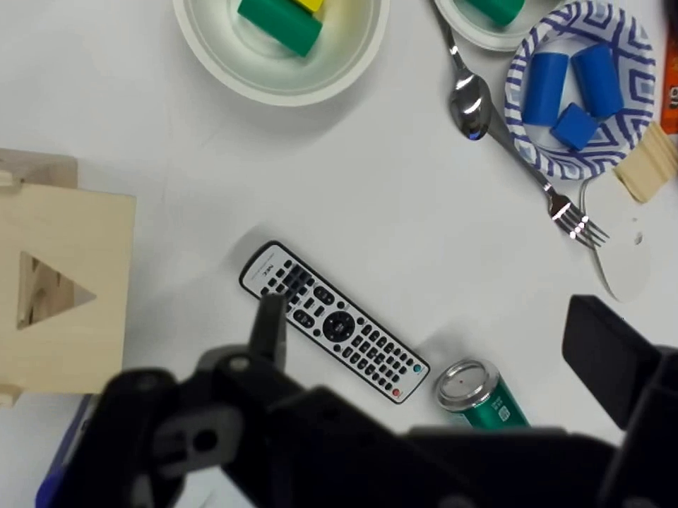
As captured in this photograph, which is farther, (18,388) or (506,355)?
(506,355)

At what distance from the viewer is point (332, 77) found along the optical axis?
401 mm

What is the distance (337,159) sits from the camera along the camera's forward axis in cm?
45.5

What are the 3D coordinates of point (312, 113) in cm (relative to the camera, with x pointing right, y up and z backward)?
(-2.3, 12.0, -44.1)

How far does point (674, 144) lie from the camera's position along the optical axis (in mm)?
536

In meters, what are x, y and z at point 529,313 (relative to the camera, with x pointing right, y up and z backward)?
(0.197, -0.062, -0.542)

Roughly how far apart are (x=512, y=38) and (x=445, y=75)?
6.4cm

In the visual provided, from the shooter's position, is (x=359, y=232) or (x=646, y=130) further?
(x=646, y=130)

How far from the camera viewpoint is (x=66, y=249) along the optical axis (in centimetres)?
27.6

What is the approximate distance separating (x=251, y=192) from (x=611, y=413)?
35.3 centimetres

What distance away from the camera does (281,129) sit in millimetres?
438

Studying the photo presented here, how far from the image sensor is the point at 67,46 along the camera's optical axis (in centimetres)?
38.6

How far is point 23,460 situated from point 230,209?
0.286 m

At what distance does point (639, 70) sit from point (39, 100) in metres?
0.500

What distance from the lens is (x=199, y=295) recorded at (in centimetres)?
45.2

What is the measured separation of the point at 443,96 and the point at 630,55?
167mm

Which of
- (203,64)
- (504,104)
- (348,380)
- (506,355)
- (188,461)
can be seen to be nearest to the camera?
(188,461)

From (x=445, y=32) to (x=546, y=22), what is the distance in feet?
0.265

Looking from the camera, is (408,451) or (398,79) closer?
(408,451)

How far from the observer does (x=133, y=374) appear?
0.350 feet

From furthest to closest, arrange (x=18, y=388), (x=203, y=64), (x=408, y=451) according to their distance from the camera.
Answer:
(x=203, y=64), (x=18, y=388), (x=408, y=451)

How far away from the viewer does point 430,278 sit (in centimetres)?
50.4

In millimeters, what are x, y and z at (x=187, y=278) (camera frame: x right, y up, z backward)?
(-131, -21, -446)
